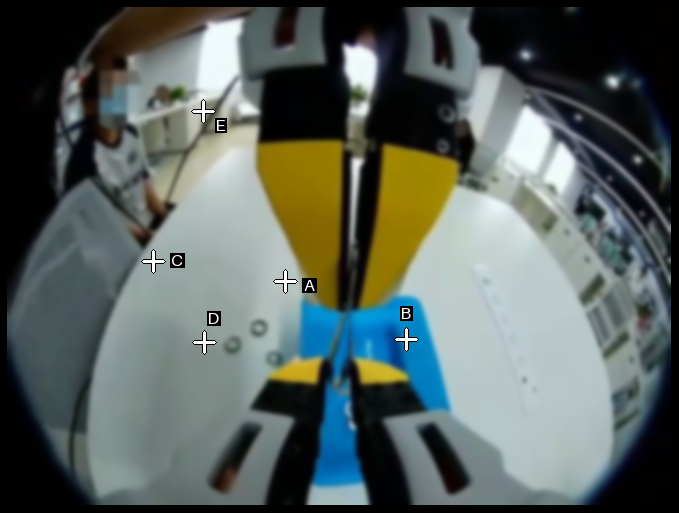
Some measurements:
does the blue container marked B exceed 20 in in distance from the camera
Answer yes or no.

no

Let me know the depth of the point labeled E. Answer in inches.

98.9 in

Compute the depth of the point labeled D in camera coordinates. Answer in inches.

7.4 in

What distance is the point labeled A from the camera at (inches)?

10.6 in

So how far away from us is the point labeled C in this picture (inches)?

9.2 in

